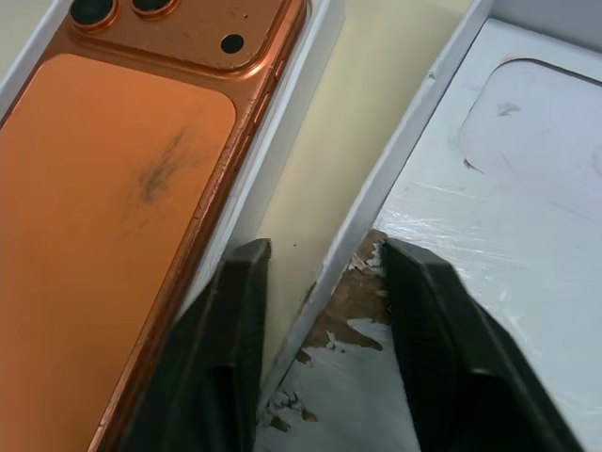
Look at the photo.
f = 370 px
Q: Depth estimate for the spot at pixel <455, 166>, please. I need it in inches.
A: 4.1 inches, roughly.
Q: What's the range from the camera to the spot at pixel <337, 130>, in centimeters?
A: About 11.6 centimeters from the camera.
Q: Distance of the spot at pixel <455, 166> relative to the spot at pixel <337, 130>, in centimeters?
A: It's about 3.6 centimeters.
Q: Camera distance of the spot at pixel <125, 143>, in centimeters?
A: Depth: 10.0 centimeters.
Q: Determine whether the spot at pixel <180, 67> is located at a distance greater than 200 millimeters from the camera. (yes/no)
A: No.
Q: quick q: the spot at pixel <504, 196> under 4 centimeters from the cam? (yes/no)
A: No.
